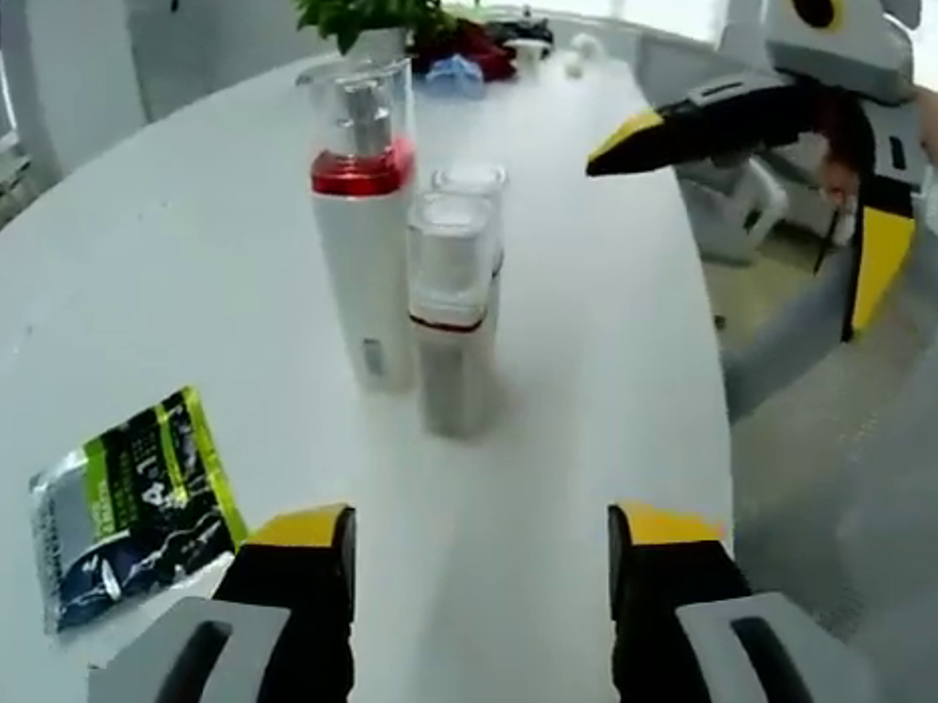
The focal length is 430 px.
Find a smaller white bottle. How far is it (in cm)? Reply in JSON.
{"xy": [452, 223], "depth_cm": 13.5}
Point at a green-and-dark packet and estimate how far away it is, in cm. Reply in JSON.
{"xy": [135, 507], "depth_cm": 16.3}
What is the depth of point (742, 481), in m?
0.20
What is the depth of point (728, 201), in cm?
116.9
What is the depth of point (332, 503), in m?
0.18
